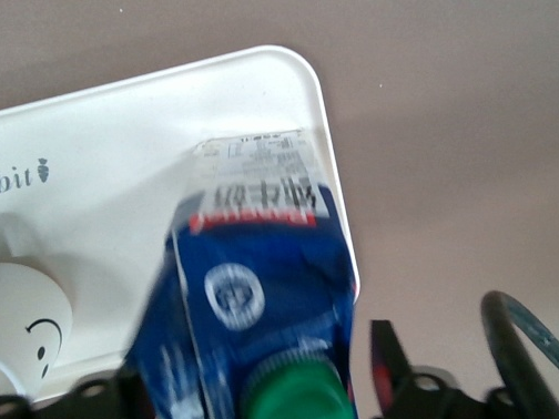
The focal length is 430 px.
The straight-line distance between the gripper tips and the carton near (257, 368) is 5.1 cm.
